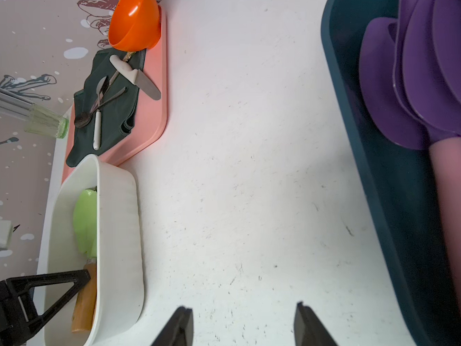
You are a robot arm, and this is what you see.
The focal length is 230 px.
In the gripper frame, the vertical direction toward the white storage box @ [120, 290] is down.
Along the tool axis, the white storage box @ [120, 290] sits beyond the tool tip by 133 millimeters.
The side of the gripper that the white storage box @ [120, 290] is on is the left.
